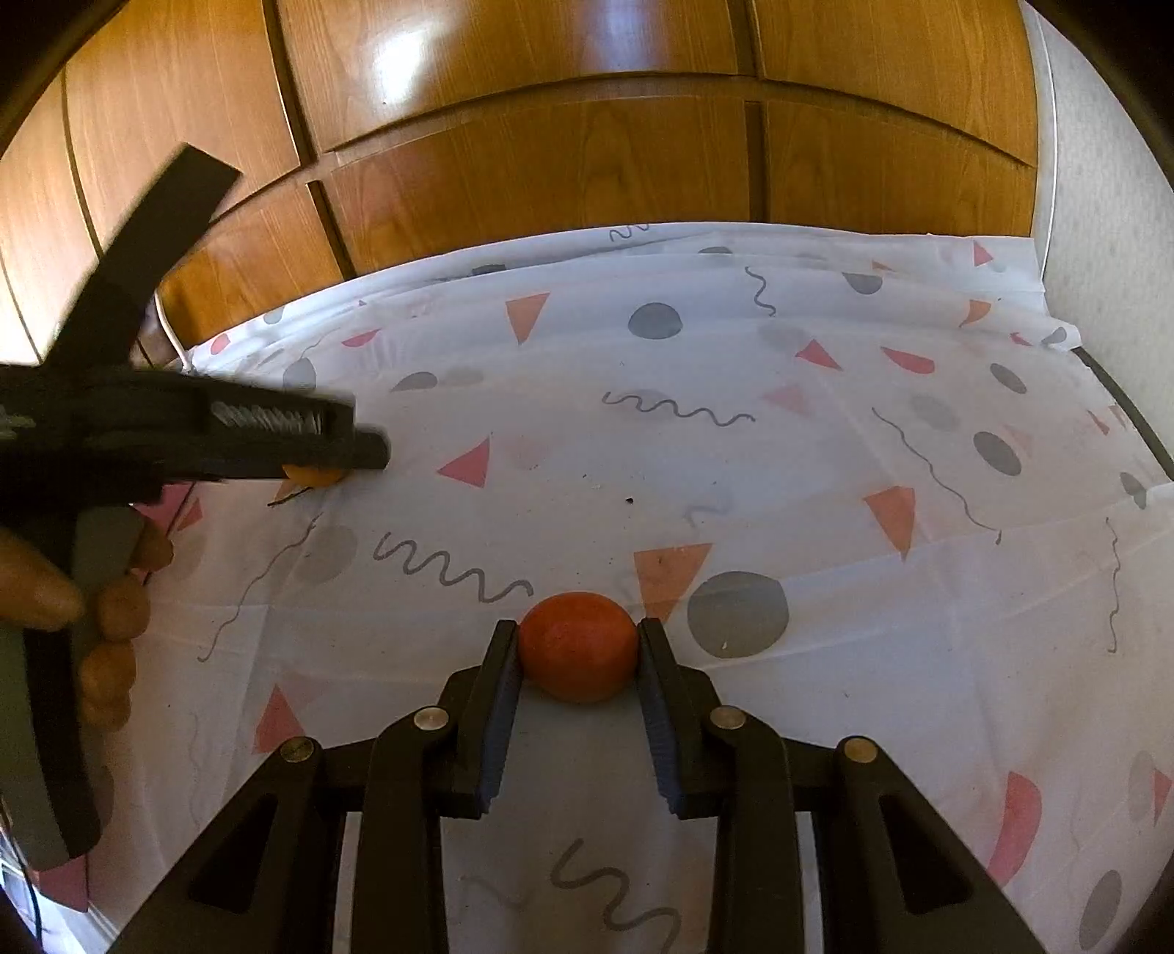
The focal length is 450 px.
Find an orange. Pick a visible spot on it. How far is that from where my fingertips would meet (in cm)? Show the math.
Where the fingertips would meet: at (580, 635), depth ≈ 12.9 cm
Orange: at (577, 641), depth ≈ 10.4 cm
Forward = object depth − fingertip depth = 10.4 − 12.9 = -2.5 cm
Right of the fingertips ≈ -0.1 cm
Down from the fingertips ≈ -0.6 cm
Total distance = √(forward² + right² + down²) = √((-2.5)² + (-0.1)² + (-0.6)²) = 2.6 cm
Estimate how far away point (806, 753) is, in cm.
6.8
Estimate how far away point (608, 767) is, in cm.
9.8
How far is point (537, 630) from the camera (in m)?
0.108
